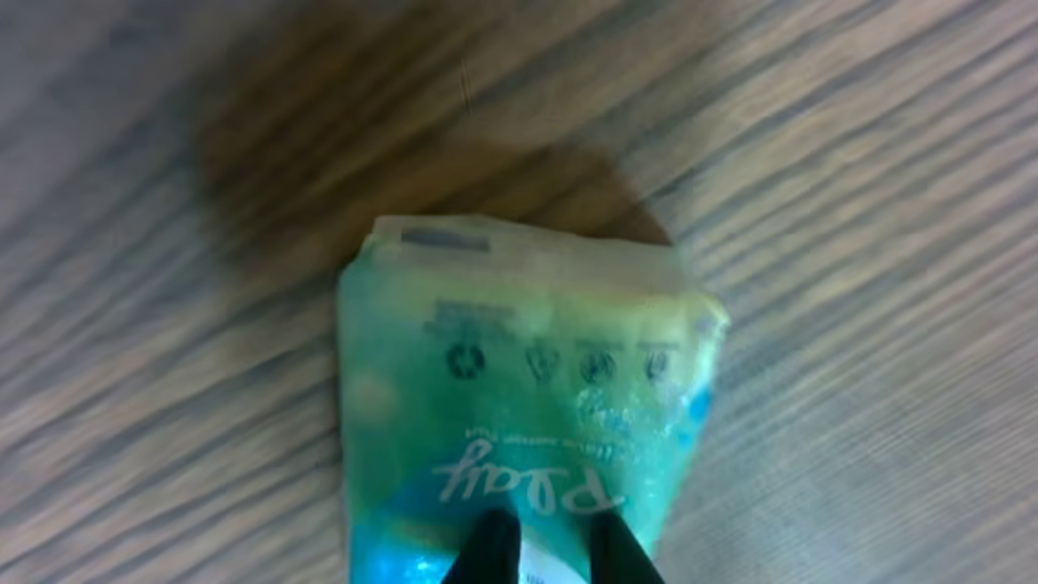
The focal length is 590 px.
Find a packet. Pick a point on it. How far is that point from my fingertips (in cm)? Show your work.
Where the fingertips would meet: at (570, 543), depth ≈ 9.5 cm
Packet: at (529, 336), depth ≈ 8.2 cm
Forward = object depth - fingertip depth = 8.2 - 9.5 = -1.3 cm
Right of the fingertips ≈ -0.6 cm
Down from the fingertips ≈ -3.3 cm
Straight-line distance = √(forward² + right² + down²) = √((-1.3)² + (-0.6)² + (-3.3)²) = 3.6 cm
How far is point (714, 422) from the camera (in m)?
0.125
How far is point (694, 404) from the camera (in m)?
0.091
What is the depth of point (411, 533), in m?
0.091
